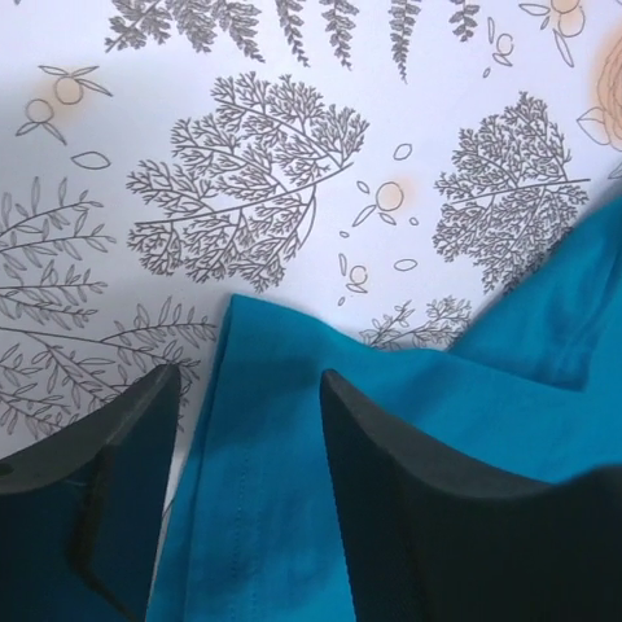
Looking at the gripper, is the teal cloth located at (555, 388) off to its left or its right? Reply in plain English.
Measured against the claw, the teal cloth lies right.

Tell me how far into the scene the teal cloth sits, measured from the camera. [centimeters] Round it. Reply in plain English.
The distance from the camera to the teal cloth comes out to 19 centimetres.

